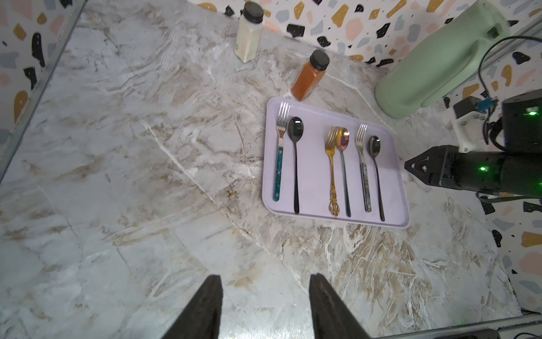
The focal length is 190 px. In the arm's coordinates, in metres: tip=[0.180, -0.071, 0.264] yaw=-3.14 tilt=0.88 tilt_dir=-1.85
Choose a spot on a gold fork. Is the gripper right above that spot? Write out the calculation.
Gold fork: at (332, 137)
Going straight down, the gripper lands at: (220, 262)
Gap right in the picture ≈ 0.243 m
Gap up in the picture ≈ 0.263 m
Picture right, in the arm's axes = (cos(yaw), sin(yaw)) = (cos(-3.14), sin(-3.14)) = (-1.000, -0.002)
Picture up, in the arm's axes = (-sin(yaw), cos(yaw)) = (0.002, -1.000)
Move = gap right × picture right + gap up × picture up = 0.243 × (-1.000, -0.002) + 0.263 × (0.002, -1.000) = (-0.242, -0.263) m
New position = tip + move = (0.180, -0.071) + (-0.242, -0.263) = (-0.062, -0.334) m
Distance to move = √((-0.242)² + (-0.263)²) = 0.357 m
Lined up (within 0.02 m)? 0.357 ≥ 0.02, so no
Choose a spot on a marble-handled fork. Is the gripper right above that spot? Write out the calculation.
Marble-handled fork: at (284, 106)
Going straight down, the gripper lands at: (220, 262)
Gap right in the picture ≈ 0.124 m
Gap up in the picture ≈ 0.325 m
Picture right, in the arm's axes = (cos(yaw), sin(yaw)) = (cos(-3.14), sin(-3.14)) = (-1.000, -0.002)
Picture up, in the arm's axes = (-sin(yaw), cos(yaw)) = (0.002, -1.000)
Move = gap right × picture right + gap up × picture up = 0.124 × (-1.000, -0.002) + 0.325 × (0.002, -1.000) = (-0.123, -0.325) m
New position = tip + move = (0.180, -0.071) + (-0.123, -0.325) = (0.057, -0.396) m
Distance to move = √((-0.123)² + (-0.325)²) = 0.347 m
Lined up (within 0.02 m)? 0.347 ≥ 0.02, so no
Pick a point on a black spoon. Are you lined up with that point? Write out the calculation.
Black spoon: at (296, 124)
Going straight down, the gripper lands at: (220, 262)
Gap right in the picture ≈ 0.142 m
Gap up in the picture ≈ 0.270 m
Picture right, in the arm's axes = (cos(yaw), sin(yaw)) = (cos(-3.14), sin(-3.14)) = (-1.000, -0.002)
Picture up, in the arm's axes = (-sin(yaw), cos(yaw)) = (0.002, -1.000)
Move = gap right × picture right + gap up × picture up = 0.142 × (-1.000, -0.002) + 0.270 × (0.002, -1.000) = (-0.141, -0.270) m
New position = tip + move = (0.180, -0.071) + (-0.141, -0.270) = (0.039, -0.341) m
Distance to move = √((-0.141)² + (-0.270)²) = 0.305 m
Lined up (within 0.02 m)? 0.305 ≥ 0.02, so no
